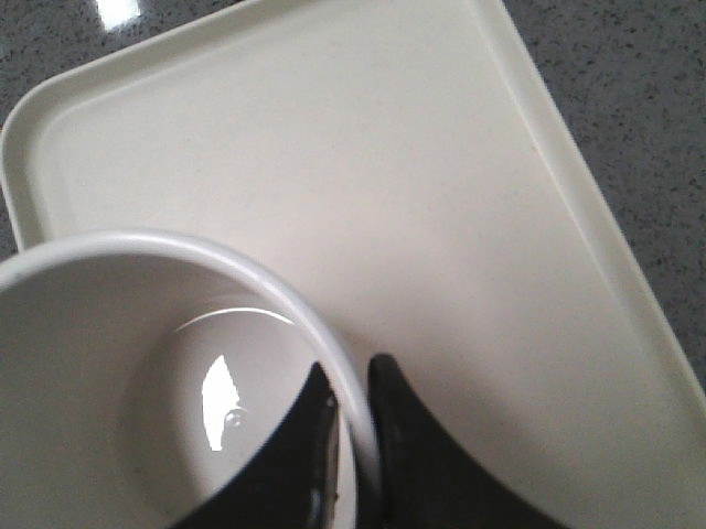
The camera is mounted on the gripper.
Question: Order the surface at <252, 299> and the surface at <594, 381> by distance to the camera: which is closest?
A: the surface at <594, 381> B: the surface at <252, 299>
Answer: B: the surface at <252, 299>

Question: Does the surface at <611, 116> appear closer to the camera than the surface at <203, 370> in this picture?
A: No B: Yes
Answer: A: No

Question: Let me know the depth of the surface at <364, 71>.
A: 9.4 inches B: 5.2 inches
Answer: A: 9.4 inches

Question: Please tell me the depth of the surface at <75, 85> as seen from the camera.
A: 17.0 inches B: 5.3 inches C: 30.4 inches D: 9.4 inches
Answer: D: 9.4 inches

